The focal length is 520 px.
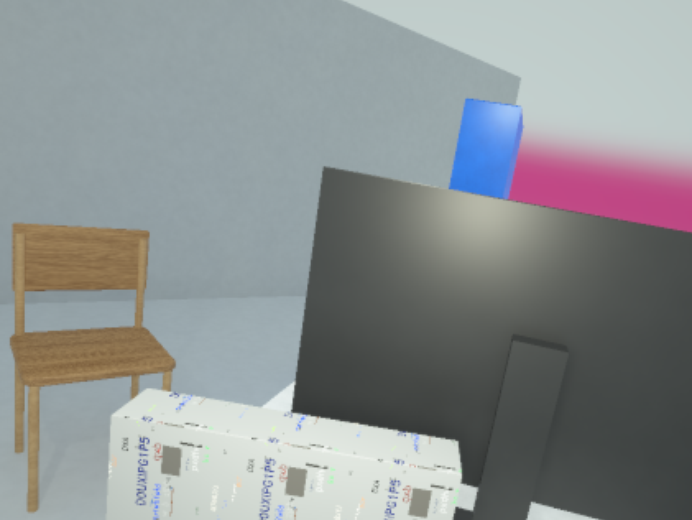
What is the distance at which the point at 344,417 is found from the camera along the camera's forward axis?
58.6 cm

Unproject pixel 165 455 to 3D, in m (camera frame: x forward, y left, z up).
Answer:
(0.430, 0.143, -0.158)

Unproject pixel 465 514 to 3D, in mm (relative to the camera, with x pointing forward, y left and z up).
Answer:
(636, -156, -330)

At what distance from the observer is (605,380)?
49.2 centimetres

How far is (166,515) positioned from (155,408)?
8.9 cm

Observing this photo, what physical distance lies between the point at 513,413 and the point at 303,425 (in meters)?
0.213

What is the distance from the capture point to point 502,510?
51.5 centimetres

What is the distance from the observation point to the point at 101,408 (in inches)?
95.28

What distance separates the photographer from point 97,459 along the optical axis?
2.042 m

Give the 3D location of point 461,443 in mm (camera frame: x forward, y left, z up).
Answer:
(547, -128, -203)

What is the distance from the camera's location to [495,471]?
512 millimetres

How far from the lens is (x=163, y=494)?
0.436 m

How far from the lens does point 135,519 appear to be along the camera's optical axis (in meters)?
0.443

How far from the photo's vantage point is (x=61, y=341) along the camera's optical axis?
1.950 metres
